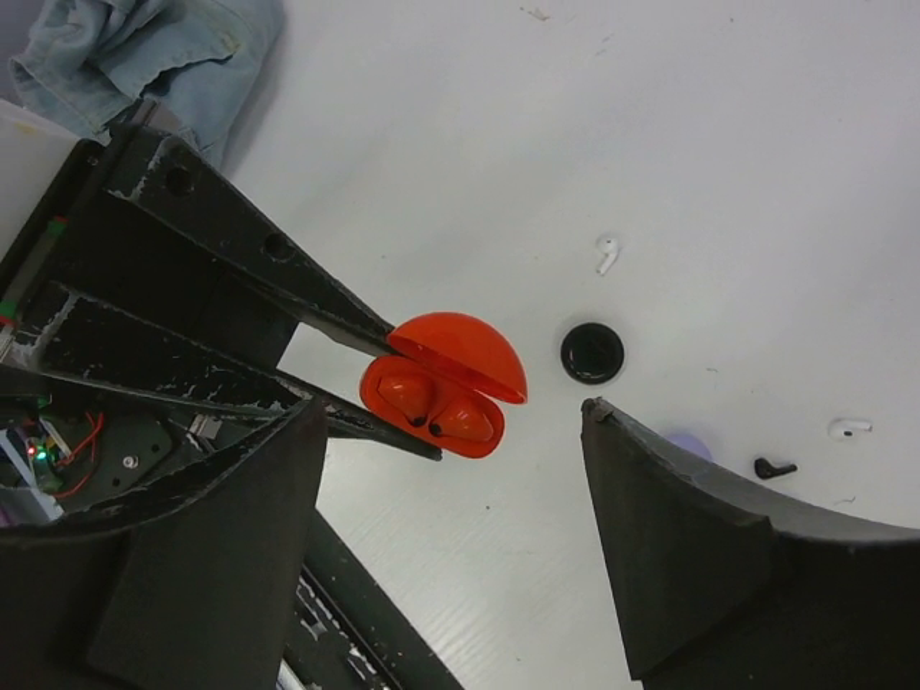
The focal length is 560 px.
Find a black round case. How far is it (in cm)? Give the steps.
Location: (590, 352)
Edges: (561, 353), (624, 353)
Size in the image = 624 − 561 = 63 px
Real size ≈ 4.9 cm
Distance from the camera = focal length × real size / size in the image = 560 × 4.9 / 63 = 43.6 cm
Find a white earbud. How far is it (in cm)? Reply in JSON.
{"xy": [611, 255], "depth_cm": 46.4}
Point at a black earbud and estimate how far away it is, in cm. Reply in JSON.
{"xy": [765, 469], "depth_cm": 42.2}
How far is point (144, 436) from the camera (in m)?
0.446
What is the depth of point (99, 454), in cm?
44.6
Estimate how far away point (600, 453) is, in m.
0.131
